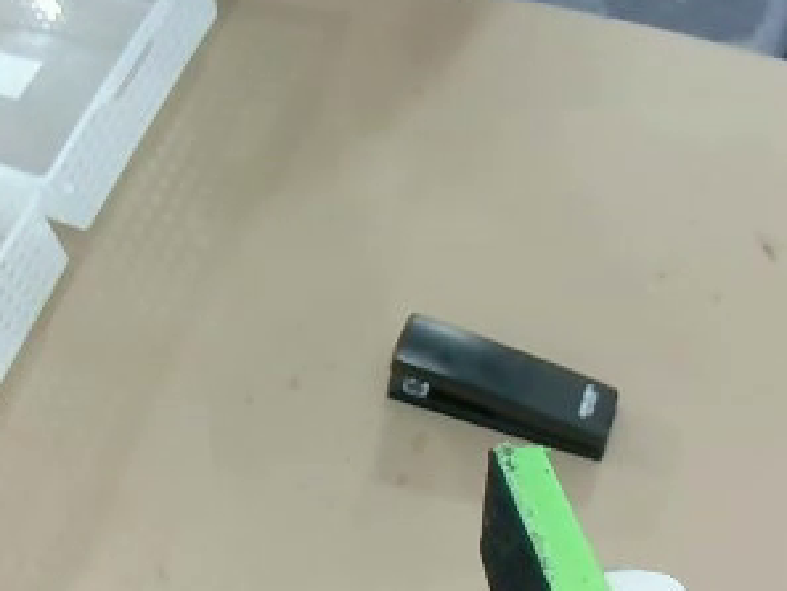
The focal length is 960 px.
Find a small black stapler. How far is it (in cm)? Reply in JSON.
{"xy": [451, 369], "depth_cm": 45.7}
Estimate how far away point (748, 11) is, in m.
1.689
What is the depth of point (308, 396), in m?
0.519
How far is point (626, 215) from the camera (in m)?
0.533
